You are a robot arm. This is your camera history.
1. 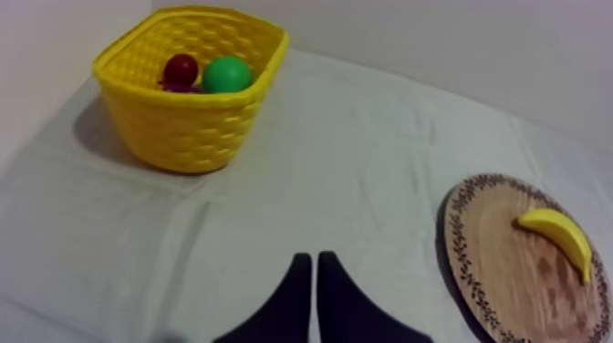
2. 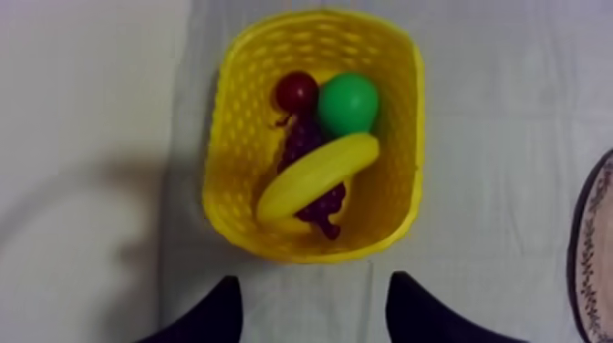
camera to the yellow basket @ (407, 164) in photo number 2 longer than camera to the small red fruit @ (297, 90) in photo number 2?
no
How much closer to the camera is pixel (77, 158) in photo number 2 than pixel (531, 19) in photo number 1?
208 millimetres
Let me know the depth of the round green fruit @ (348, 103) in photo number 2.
around 329 millimetres
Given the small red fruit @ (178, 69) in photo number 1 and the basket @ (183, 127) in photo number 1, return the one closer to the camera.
the basket
